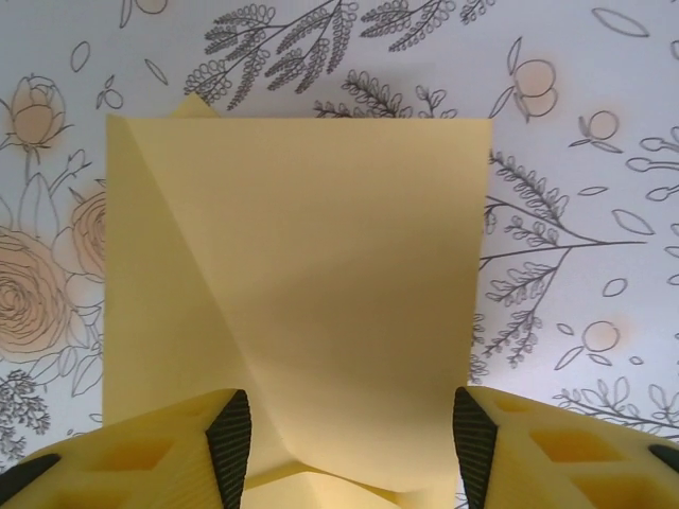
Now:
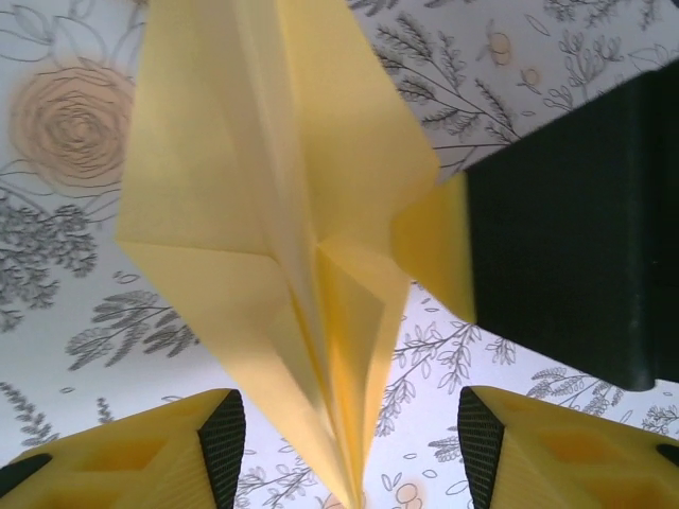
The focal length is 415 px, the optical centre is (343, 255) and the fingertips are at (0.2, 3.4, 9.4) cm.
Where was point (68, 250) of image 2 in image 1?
[26, 411]
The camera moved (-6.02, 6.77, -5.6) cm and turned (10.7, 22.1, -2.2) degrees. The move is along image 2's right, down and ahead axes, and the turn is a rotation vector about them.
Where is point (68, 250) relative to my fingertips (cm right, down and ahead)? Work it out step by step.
In image 1: (26, 411)
Lens distortion: small
With the camera's turn undone = (26, 411) rotated by (-10.7, -22.1, 2.2) degrees = (-467, 619)
Disparity in x = -467 - 68 = -535 px
Pixels from centre = -467 - 343 = -810 px
Depth = (focal length * move right - pixels from centre * move ahead) / disparity = (415 * (-6.02) - (-810) * (-5.6)) / (-535) = (-2498.3 - 4536) / (-535) = -7034.3 / (-535) = 13.1 cm
Right of the camera: about -8.8 cm
Down from the camera: about -0.1 cm
From the fingertips = (right, down, depth) - fingertips = (-8.8, -0.1, 13.1) - (0.2, 3.4, 9.4) = (-9.0, -3.5, 3.7) cm
Would the fingertips close on that exact spot? no
